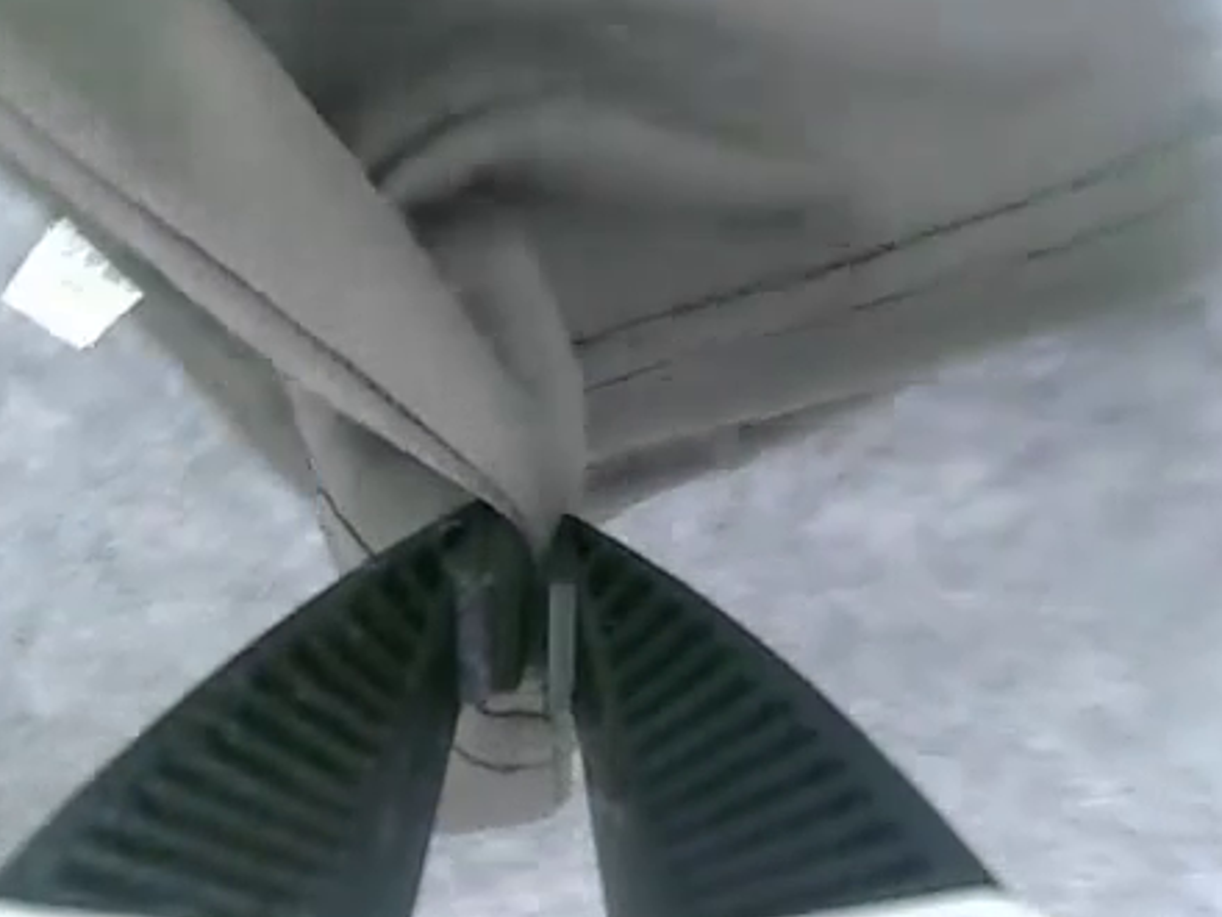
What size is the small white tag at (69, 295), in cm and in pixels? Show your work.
Physical size ≈ 1.6 cm
Edge pixels: (28, 253), (104, 330)
Size in pixels = √((104 - 28)² + (330 - 253)²) = 108 px
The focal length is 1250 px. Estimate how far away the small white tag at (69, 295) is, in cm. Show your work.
Depth = focal length · physical size / size in pixels = 1250 · 1.6 / 108 = 18.5 cm
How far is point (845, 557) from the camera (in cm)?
21.2
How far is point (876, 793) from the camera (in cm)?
9.0
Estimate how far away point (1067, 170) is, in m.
0.173
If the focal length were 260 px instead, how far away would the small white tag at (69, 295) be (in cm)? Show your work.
Depth = focal length · physical size / size in pixels = 260 · 1.6 / 108 = 3.9 cm
